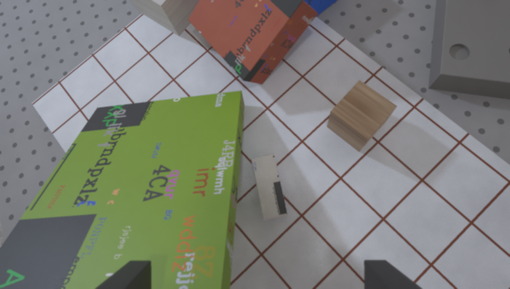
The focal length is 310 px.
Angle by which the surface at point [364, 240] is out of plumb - 90 degrees
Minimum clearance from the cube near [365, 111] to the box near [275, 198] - 5.4 cm
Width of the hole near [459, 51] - 1.6 cm
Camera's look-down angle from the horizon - 71 degrees
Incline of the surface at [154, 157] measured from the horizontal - 31 degrees
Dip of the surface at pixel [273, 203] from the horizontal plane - 0 degrees
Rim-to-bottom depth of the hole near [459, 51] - 0.4 cm
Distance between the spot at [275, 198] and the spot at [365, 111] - 10.1 cm
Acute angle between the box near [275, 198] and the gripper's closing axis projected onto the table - 79 degrees
